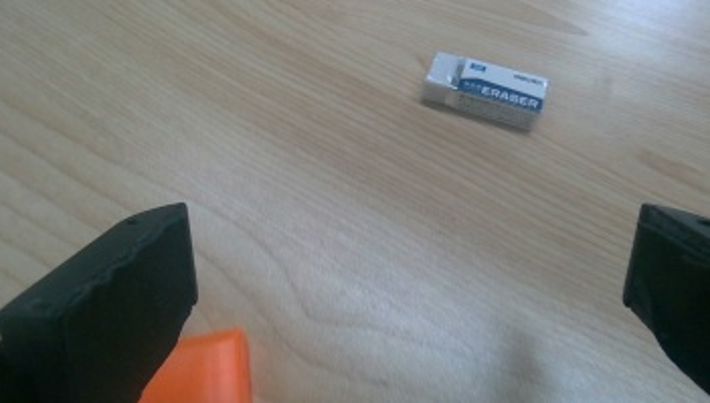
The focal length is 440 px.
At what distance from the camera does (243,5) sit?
0.198 metres

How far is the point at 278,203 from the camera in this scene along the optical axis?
149mm

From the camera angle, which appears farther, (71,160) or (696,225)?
(71,160)

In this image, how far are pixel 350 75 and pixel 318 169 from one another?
1.79 inches

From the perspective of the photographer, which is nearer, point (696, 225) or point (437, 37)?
point (696, 225)

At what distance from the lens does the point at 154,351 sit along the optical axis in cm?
7.4

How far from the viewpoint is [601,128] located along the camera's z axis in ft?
0.526

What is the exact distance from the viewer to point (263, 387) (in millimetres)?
123

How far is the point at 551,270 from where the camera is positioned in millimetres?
135

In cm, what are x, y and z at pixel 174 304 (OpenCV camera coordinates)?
(-3.2, 1.8, 7.9)

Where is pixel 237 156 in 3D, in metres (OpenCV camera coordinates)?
(-0.042, -0.016, 0.159)

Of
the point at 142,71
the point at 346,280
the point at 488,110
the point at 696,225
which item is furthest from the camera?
the point at 142,71

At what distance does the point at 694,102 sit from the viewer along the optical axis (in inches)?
6.49

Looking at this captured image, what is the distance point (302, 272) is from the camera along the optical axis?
0.138 metres

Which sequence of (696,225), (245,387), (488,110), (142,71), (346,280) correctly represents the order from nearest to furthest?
(696,225) → (245,387) → (346,280) → (488,110) → (142,71)

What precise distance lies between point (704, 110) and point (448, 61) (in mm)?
101

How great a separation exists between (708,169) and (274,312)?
0.515 ft

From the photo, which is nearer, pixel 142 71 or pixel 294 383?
pixel 294 383

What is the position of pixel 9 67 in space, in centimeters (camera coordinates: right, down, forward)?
(-14.2, -5.5, 18.3)

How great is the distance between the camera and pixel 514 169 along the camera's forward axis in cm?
15.3

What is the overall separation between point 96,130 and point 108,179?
0.077 feet

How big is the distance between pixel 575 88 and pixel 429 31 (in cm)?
6.4

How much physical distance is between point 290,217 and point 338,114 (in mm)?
46
